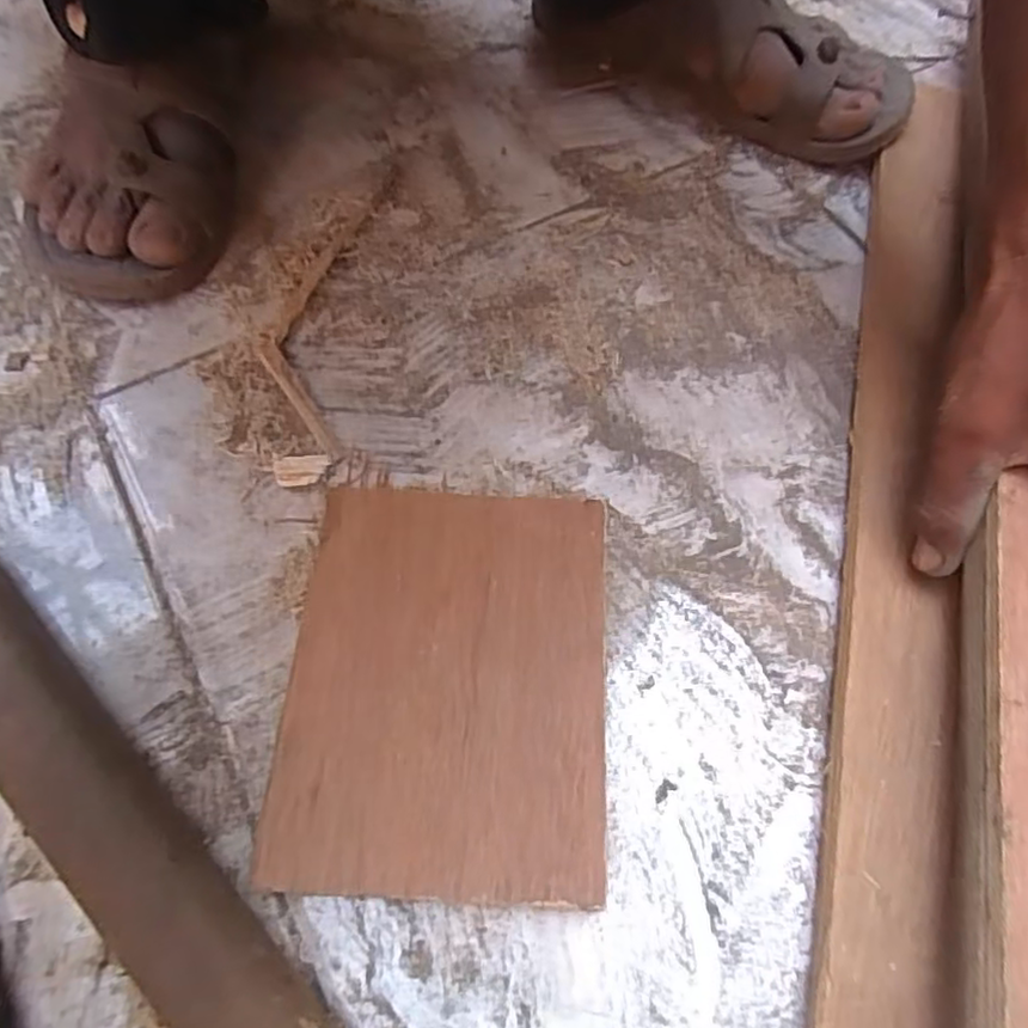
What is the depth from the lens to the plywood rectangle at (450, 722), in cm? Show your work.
Edge pixels: (421, 489), (421, 901)
True size parallel to the image plane ≈ 16.0 cm
Apparent size = 901 − 489 = 412 px
Focal length ≈ 770 px
Depth = focal length × true size / apparent size = 770 × 16.0 / 412 = 29.9 cm
